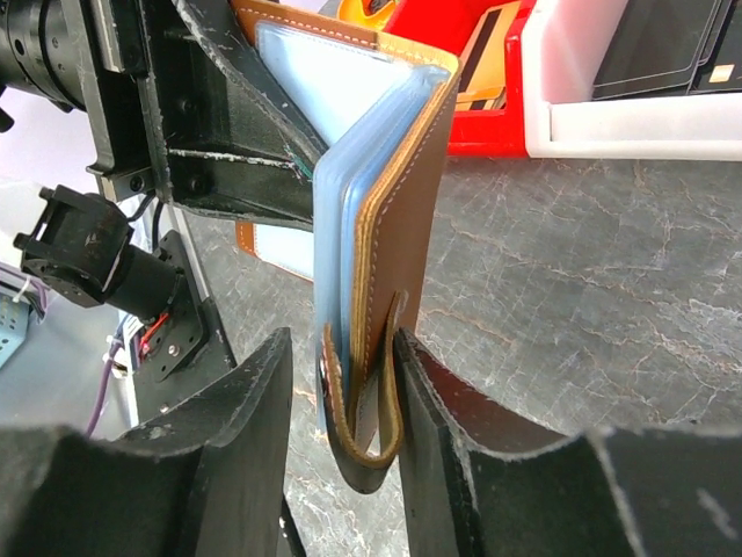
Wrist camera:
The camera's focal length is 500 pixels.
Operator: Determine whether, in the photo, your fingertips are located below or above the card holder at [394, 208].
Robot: below
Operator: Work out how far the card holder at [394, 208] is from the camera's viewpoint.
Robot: 0.115 m
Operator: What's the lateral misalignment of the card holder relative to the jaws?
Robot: 0.013 m right
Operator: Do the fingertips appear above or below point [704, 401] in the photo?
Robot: above
